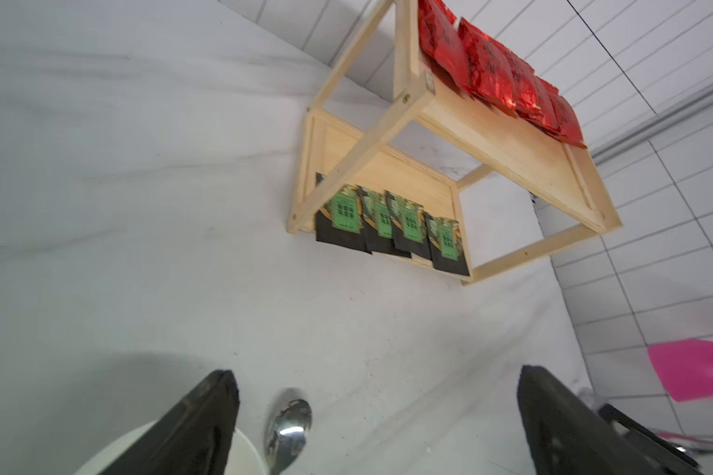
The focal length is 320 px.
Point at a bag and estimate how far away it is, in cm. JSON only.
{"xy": [439, 41], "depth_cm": 25.3}
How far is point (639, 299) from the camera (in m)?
0.65
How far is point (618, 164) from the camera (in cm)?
75.6
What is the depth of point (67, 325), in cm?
22.3
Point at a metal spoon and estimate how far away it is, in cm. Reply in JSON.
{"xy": [288, 428], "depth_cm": 26.7}
